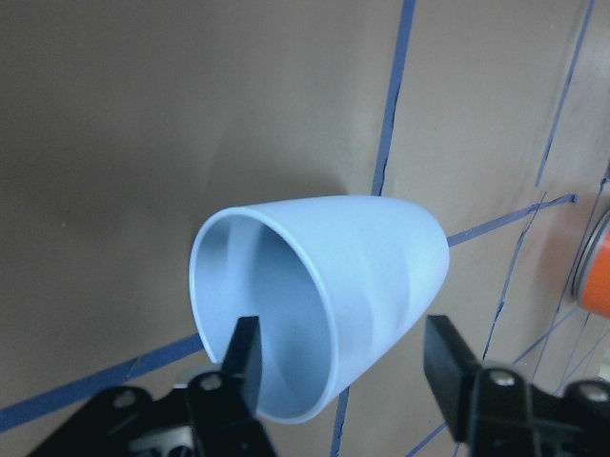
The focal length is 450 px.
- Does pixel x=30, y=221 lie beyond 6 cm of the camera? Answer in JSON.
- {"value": true}
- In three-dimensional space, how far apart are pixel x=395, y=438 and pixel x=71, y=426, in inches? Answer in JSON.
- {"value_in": 14.7}
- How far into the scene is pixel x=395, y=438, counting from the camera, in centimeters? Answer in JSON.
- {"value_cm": 40.8}
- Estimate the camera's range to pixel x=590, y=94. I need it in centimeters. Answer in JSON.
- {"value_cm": 43.6}
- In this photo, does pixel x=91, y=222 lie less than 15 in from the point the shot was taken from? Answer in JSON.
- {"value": true}
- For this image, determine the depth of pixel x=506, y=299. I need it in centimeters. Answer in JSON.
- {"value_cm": 48.2}
